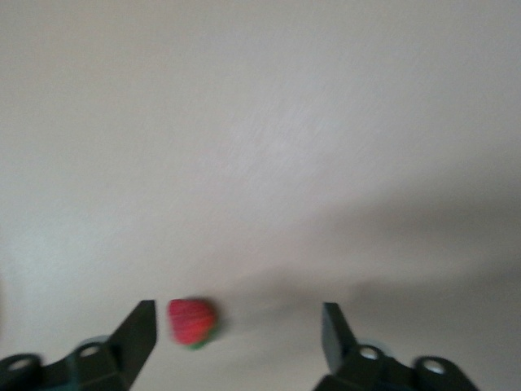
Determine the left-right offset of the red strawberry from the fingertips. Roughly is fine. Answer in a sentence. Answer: The left/right gap between the gripper fingers and the red strawberry measures 4 cm left.
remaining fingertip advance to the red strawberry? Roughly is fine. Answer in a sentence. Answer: Along the tool axis, the red strawberry sits beyond the tool tip by 6 cm.
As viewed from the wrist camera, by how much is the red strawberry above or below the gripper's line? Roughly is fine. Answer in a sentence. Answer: In the wrist view, the vertical jog that puts the tool tip in line with the red strawberry is 3 cm down.
